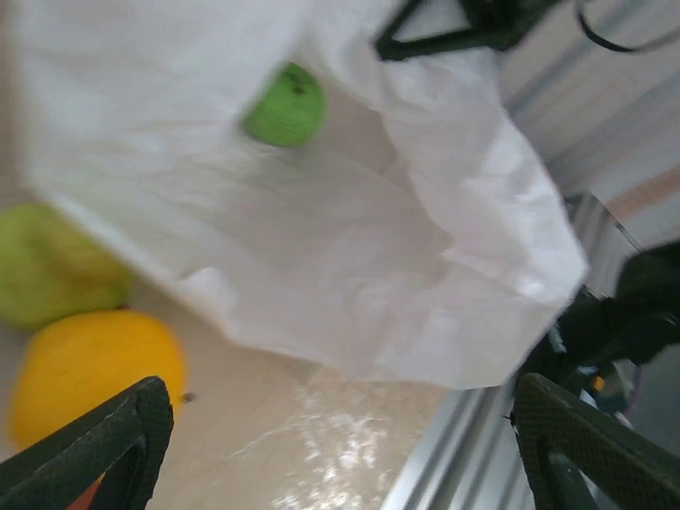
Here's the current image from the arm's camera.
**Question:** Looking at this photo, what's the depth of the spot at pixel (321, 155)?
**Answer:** Roughly 40.7 cm.

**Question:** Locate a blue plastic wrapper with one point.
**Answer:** Not visible.

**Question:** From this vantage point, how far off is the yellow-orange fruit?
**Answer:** Roughly 17.9 cm.

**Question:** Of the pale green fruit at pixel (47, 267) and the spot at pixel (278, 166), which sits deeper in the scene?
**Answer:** The spot at pixel (278, 166).

